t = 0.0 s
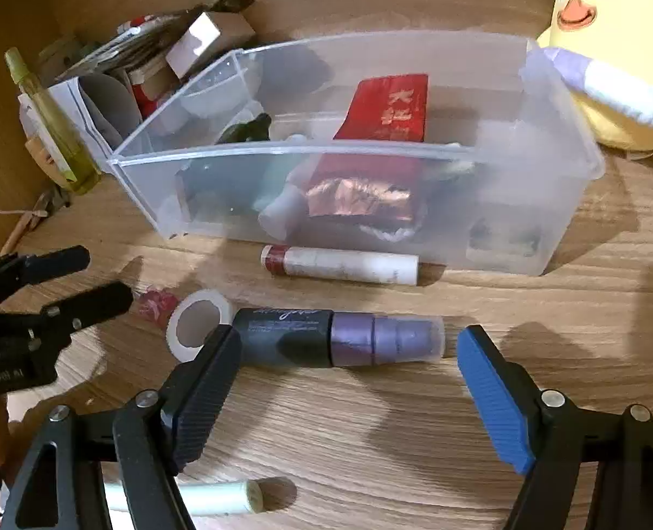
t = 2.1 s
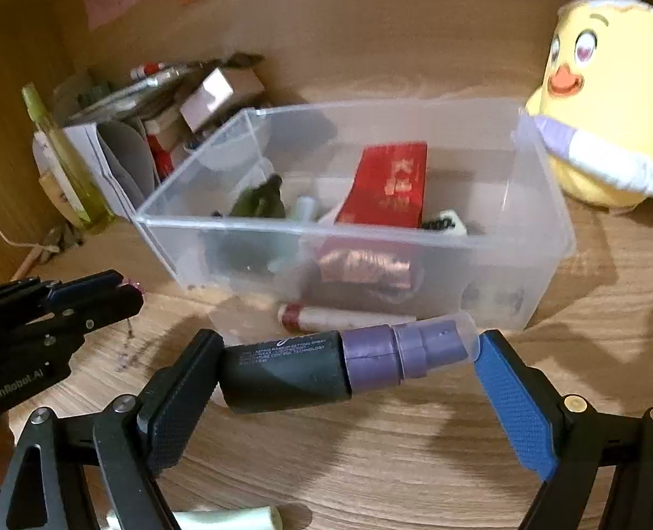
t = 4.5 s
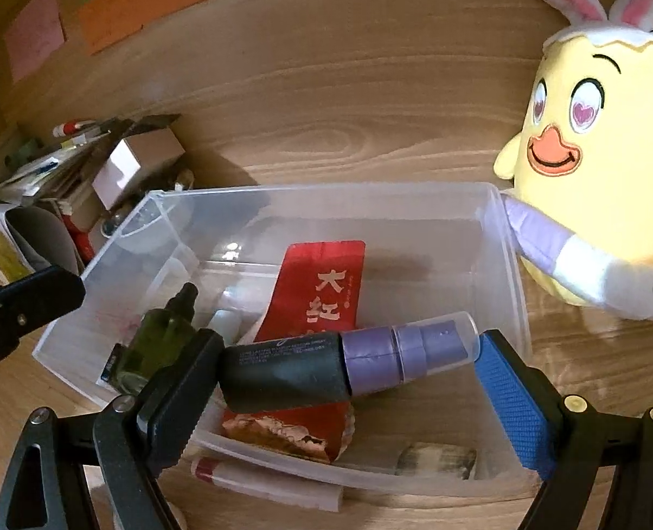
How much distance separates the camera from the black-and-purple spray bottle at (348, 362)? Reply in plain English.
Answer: Seen from the camera, the black-and-purple spray bottle at (348, 362) lies at a depth of 10.3 cm.
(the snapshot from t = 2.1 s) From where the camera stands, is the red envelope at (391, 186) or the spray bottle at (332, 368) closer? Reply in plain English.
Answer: Measured from the camera, the closer of the red envelope at (391, 186) and the spray bottle at (332, 368) is the spray bottle.
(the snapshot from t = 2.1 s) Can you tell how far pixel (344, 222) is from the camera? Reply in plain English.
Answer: The depth of pixel (344, 222) is 22.0 cm.
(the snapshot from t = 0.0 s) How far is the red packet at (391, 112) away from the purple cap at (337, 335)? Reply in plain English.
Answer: The red packet at (391, 112) and the purple cap at (337, 335) are 14.9 cm apart.
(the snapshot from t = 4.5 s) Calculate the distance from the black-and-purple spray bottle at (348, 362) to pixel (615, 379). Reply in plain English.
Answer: A string stretched from the black-and-purple spray bottle at (348, 362) to pixel (615, 379) would measure 17.9 cm.
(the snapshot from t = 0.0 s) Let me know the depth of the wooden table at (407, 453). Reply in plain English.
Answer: The wooden table at (407, 453) lies at roughly 11.8 cm from the camera.
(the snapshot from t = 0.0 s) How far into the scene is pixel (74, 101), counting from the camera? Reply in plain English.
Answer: The distance between the lens and pixel (74, 101) is 24.0 cm.
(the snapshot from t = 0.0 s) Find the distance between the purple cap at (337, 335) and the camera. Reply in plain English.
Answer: The camera is separated from the purple cap at (337, 335) by 13.3 cm.
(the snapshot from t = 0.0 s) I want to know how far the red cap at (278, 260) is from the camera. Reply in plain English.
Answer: The distance from the camera to the red cap at (278, 260) is 17.8 cm.
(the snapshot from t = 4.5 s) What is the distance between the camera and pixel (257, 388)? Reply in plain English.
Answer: Along the camera's viewing axis, pixel (257, 388) is 10.3 cm out.
